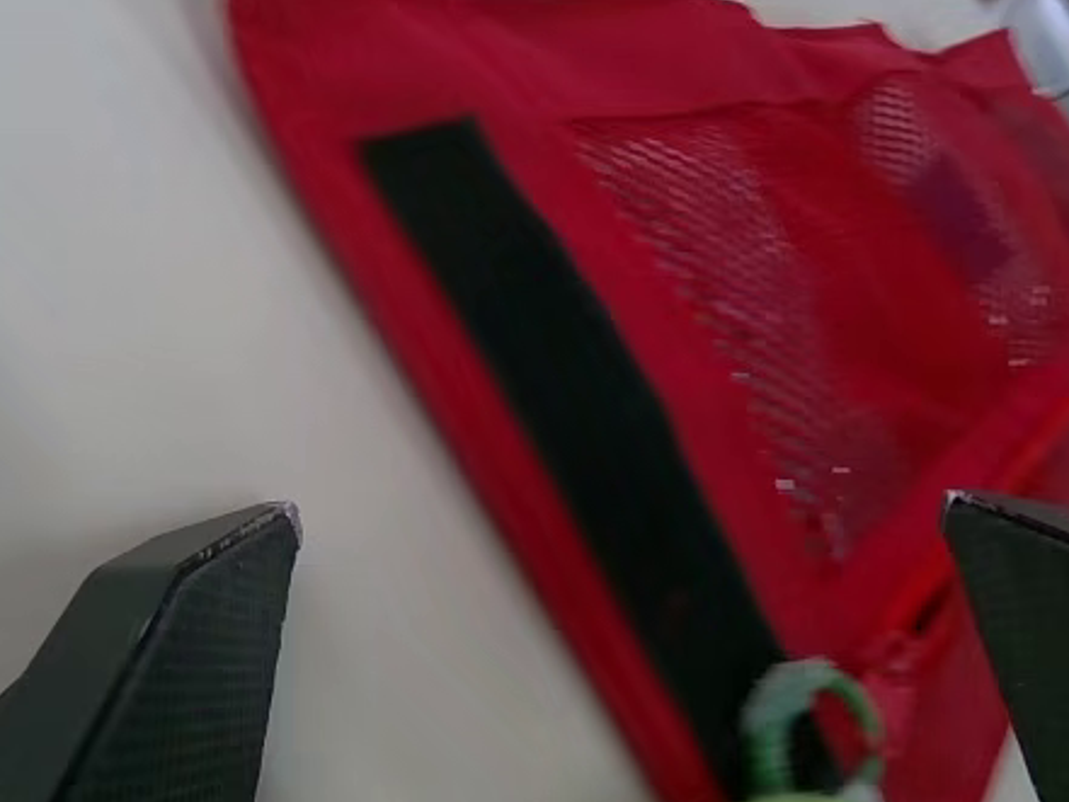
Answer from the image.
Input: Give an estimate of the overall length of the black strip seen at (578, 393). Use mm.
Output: 85
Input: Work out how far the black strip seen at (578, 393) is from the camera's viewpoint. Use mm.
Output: 122
